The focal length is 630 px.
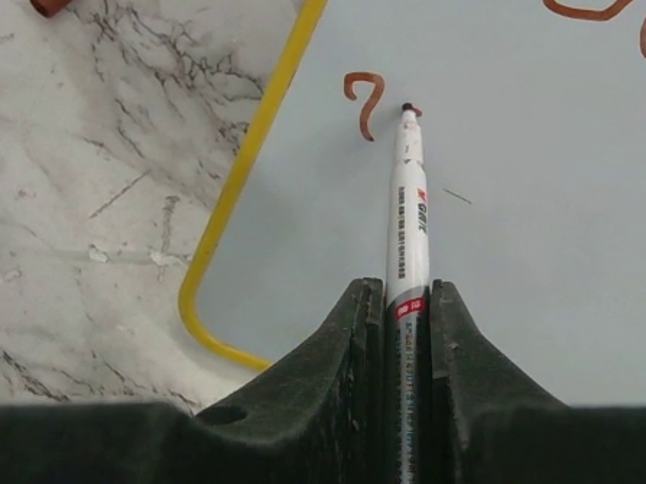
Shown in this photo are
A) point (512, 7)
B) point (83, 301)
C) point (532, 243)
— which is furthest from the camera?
point (83, 301)

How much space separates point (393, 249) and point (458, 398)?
0.218 feet

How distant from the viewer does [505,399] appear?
0.080 metres

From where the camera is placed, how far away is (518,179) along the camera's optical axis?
20.1 cm

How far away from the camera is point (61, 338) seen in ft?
0.870

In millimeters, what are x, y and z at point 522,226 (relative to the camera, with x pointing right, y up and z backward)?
(69, 5, -210)

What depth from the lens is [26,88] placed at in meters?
0.287

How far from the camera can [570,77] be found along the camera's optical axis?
0.180m

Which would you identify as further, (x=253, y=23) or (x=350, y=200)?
(x=253, y=23)

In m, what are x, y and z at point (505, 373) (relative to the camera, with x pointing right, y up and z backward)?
(0.027, -0.019, -0.090)

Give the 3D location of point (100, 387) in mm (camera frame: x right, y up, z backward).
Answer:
(-85, -57, -264)

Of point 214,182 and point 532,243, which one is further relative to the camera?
point 214,182

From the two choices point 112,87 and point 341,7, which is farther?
point 112,87

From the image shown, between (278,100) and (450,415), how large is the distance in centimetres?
14.2

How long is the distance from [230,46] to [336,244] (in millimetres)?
143

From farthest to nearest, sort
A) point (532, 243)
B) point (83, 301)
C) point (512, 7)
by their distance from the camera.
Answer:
point (83, 301) > point (532, 243) > point (512, 7)

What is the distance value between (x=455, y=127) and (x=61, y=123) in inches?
7.01

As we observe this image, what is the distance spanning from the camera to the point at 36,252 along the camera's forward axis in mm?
271

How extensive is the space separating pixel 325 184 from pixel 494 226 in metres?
0.060

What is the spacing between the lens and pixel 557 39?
0.175 meters

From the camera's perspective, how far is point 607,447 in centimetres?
3.1

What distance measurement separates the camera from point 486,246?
0.711 feet

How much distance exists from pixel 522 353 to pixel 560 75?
113 mm
